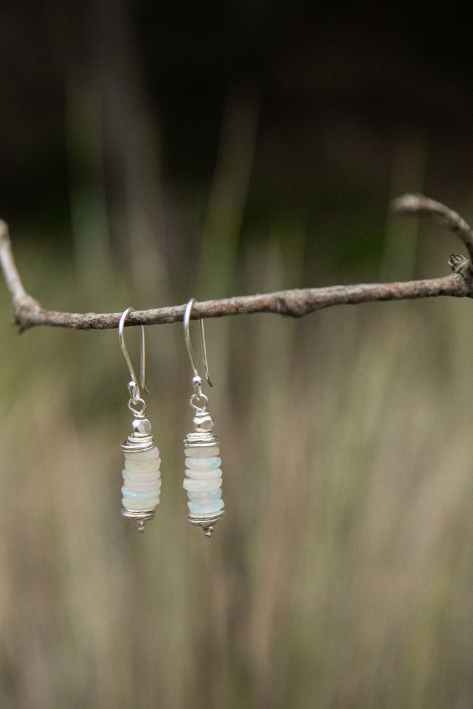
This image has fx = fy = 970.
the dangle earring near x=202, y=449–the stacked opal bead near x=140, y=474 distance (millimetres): 13
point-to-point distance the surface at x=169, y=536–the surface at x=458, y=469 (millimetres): 74
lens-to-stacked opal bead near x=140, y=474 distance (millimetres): 188
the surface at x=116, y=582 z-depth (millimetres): 247
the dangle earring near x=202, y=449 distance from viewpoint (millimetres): 186
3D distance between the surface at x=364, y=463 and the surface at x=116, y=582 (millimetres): 70
